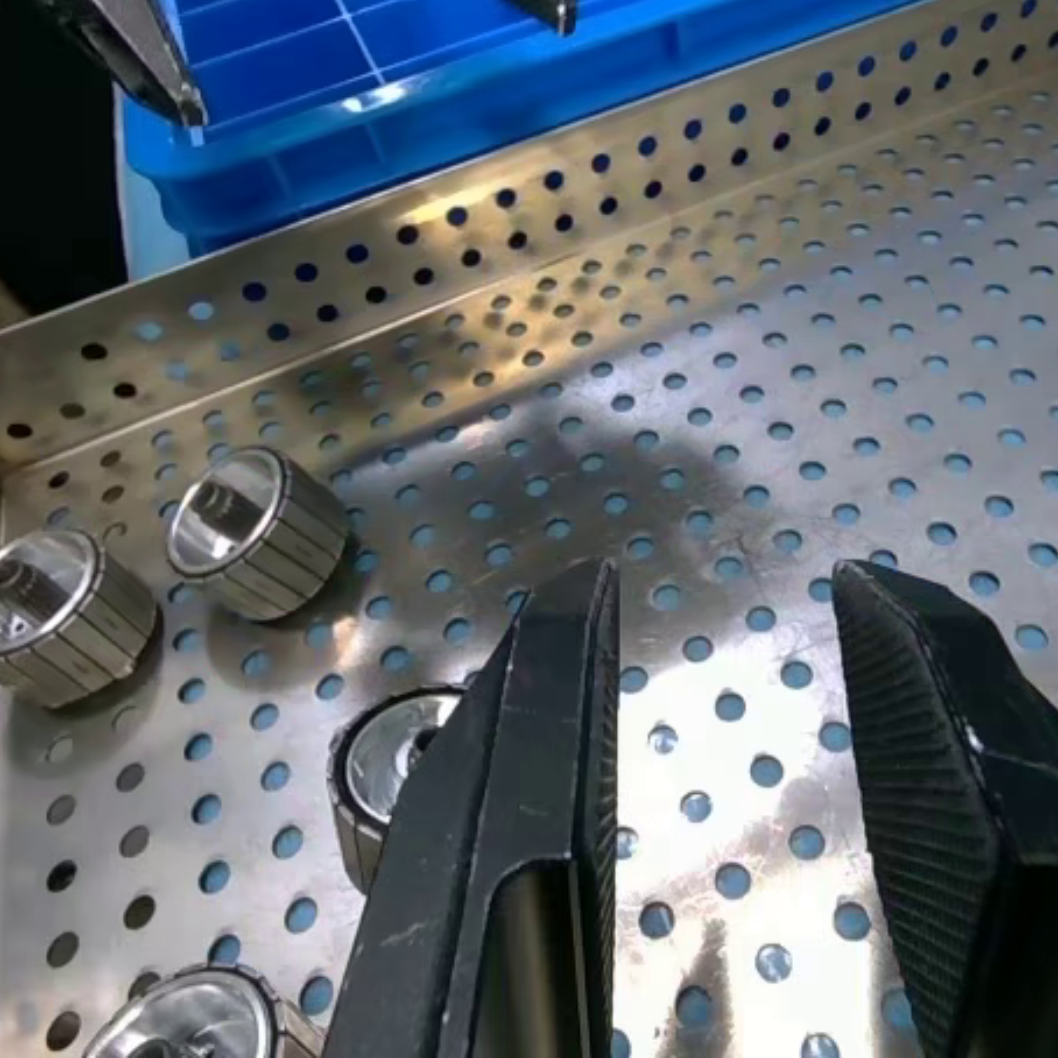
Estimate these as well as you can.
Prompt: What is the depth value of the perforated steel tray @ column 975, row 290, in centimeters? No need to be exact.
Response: Estimated at 24 centimeters.

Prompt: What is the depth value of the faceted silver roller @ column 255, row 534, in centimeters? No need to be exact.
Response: Estimated at 19 centimeters.

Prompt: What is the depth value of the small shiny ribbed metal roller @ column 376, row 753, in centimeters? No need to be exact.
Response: Estimated at 15 centimeters.

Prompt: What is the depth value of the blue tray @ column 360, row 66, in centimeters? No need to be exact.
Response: Estimated at 33 centimeters.

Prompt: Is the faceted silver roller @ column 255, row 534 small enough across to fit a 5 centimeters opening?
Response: yes

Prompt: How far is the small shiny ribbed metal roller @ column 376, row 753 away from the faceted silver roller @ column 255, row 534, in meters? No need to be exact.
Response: Around 0.06 meters.

